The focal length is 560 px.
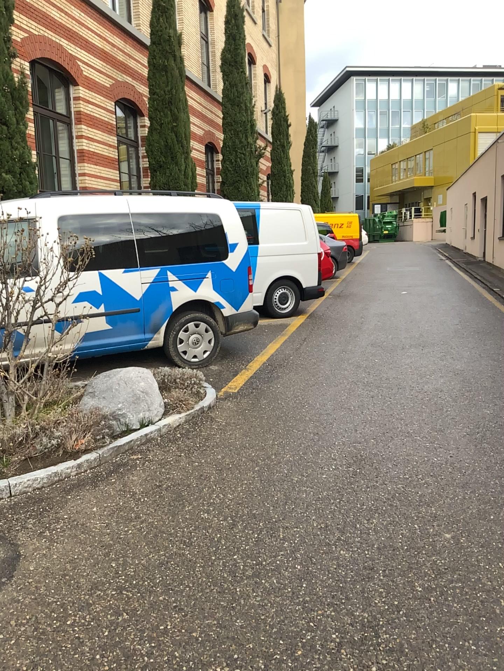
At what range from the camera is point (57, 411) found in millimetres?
3824

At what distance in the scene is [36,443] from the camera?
11.6 ft

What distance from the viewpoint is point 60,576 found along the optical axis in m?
2.48

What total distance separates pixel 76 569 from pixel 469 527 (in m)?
1.92

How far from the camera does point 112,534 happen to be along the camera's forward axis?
2812 millimetres

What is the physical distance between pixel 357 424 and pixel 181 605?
7.37 feet

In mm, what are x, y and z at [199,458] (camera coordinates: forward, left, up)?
(3717, 342, -870)

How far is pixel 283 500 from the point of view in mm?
3131

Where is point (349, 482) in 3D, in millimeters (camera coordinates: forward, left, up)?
(3324, -584, -919)

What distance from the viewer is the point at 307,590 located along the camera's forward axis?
2.38 metres

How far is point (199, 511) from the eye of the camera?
3.03m

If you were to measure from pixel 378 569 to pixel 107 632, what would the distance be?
1180 millimetres

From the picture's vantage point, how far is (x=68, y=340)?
409 cm

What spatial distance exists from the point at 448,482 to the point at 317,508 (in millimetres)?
848

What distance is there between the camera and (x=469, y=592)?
2348mm

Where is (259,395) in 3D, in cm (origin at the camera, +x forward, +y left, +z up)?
(491, -8, -60)

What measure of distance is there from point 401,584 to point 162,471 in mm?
1660

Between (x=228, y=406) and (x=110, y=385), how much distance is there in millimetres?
1049
